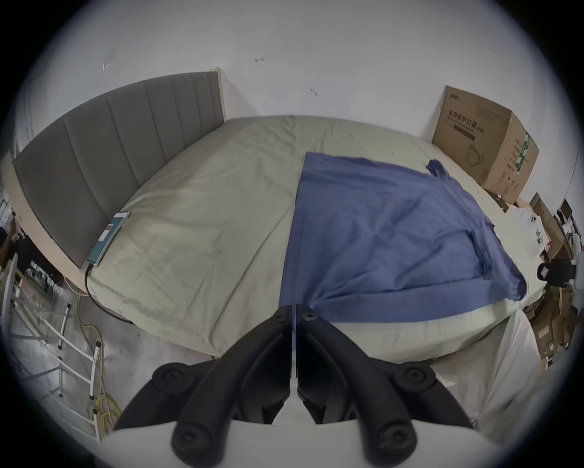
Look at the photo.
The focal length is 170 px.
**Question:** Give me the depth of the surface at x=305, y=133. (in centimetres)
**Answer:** 63.2 centimetres.

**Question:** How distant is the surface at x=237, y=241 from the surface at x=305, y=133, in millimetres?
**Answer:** 579 millimetres.

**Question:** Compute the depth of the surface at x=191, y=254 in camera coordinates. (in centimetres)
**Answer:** 24.4 centimetres.

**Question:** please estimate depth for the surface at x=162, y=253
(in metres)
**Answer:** 0.241 metres.

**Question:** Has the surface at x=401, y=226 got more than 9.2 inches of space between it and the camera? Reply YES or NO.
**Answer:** YES.

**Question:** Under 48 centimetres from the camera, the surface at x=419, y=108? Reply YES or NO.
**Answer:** NO.

